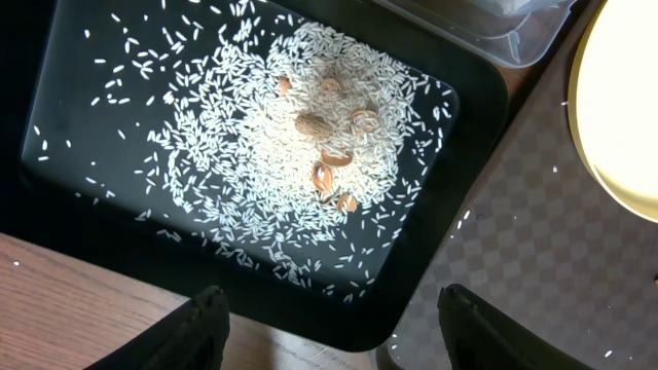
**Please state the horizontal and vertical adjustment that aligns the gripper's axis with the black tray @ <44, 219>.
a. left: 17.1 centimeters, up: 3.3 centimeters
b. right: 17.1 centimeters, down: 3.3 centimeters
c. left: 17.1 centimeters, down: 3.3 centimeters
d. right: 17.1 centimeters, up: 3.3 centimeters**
c. left: 17.1 centimeters, down: 3.3 centimeters

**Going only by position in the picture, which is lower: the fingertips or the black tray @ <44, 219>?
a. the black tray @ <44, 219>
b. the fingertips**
b. the fingertips

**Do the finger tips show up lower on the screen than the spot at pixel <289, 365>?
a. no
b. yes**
a. no

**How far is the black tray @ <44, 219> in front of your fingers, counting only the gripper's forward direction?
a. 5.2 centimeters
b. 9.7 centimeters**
b. 9.7 centimeters

